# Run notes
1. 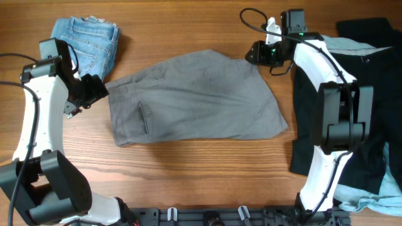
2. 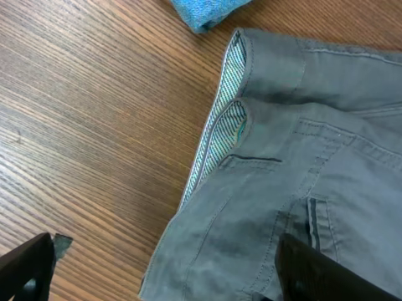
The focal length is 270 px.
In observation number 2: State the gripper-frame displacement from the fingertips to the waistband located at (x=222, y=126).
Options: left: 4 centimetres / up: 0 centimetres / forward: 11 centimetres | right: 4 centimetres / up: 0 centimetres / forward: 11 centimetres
right: 4 centimetres / up: 0 centimetres / forward: 11 centimetres
